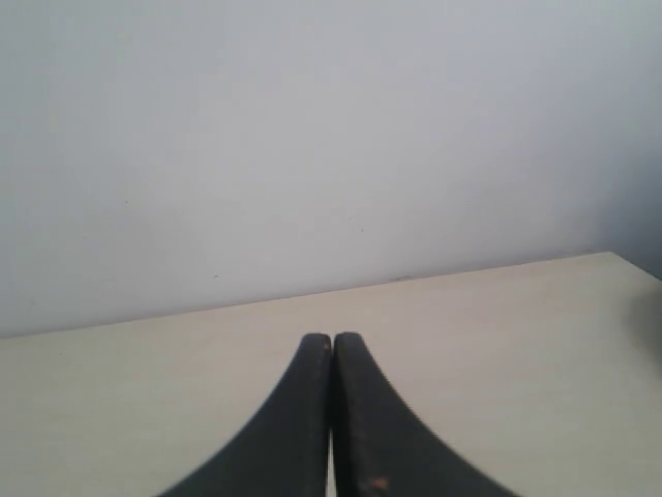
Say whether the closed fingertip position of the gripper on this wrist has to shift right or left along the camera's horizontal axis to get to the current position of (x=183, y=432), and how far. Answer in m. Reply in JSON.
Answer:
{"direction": "left", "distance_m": 0.134}

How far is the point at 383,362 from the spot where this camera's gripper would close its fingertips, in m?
0.43

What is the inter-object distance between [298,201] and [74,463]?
379 mm

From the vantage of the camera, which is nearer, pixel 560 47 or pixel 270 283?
pixel 560 47

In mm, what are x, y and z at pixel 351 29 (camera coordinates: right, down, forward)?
(26, -233, 599)

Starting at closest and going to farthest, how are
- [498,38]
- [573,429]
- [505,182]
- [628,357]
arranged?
[573,429] → [628,357] → [498,38] → [505,182]

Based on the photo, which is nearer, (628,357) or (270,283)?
(628,357)

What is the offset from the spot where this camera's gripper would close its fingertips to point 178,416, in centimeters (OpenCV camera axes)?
(-14.6, 14.6, 37.1)

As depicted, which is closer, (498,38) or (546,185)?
(498,38)

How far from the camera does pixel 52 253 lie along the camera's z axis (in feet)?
2.21

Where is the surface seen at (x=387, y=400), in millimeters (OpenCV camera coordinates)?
(10, 29, 87)

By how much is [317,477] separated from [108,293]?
709 mm

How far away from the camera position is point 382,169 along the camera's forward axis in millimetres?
673

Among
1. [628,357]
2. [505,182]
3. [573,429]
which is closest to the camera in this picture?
[573,429]

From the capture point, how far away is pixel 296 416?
0.265 ft

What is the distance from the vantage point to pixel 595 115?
2.203 feet

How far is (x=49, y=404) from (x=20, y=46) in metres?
0.39

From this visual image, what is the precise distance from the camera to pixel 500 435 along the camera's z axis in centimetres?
41.9

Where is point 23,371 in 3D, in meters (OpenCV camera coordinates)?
(-0.359, 0.167, 0.605)

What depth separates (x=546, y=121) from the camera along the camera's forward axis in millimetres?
668

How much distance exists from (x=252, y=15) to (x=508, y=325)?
454mm

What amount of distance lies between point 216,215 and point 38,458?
33.0 centimetres

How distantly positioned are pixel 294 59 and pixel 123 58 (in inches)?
7.67

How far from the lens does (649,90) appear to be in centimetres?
66.5

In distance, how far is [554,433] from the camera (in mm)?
415

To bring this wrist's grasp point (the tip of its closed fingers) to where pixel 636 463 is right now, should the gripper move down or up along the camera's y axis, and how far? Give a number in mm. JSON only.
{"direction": "down", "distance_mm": 139}

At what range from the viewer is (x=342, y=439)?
0.09m
